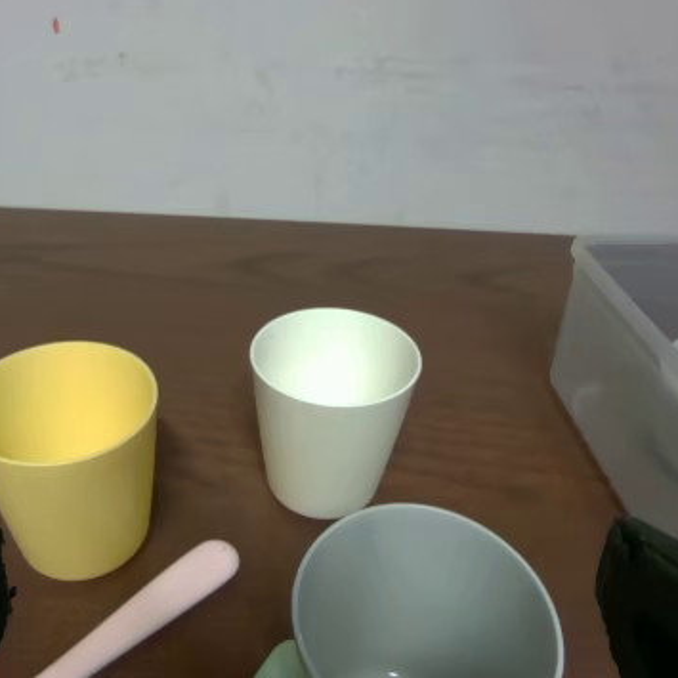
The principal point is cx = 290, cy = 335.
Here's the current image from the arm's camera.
Estimate where the grey-blue cup is relative to the camera in 3D, returning x, y, z in centimeters with axes x forward, y left, z up.
(21.9, -4.6, -9.4)
